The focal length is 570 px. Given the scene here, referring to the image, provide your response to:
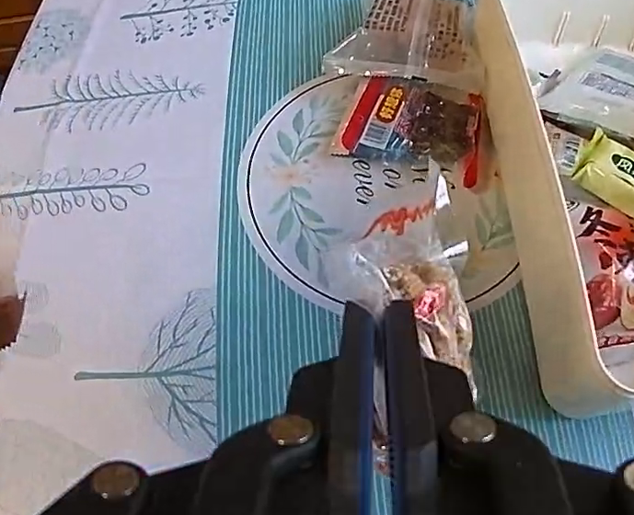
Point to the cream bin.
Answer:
(503,51)

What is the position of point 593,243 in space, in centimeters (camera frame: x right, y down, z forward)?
(14.5, -0.4, 27.2)

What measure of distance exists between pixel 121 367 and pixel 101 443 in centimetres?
4.6

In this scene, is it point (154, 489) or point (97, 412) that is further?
point (97, 412)

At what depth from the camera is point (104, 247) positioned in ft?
1.12

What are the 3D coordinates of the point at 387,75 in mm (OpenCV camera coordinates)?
(46, -120, 355)

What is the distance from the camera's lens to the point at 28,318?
0.32 m

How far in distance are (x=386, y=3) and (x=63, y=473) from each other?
0.38m

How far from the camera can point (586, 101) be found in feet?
1.05

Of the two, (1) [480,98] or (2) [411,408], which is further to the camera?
(1) [480,98]

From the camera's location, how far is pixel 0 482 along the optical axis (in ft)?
0.89

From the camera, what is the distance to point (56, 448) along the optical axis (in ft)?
0.93

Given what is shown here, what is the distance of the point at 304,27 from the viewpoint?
1.414 feet

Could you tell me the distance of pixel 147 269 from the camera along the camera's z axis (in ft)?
1.10

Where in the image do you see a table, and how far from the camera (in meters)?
(116,125), 0.387 meters

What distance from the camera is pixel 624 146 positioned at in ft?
1.04

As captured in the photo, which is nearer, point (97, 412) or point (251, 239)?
point (97, 412)

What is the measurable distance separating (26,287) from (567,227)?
0.32 m

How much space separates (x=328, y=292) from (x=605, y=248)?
156 millimetres
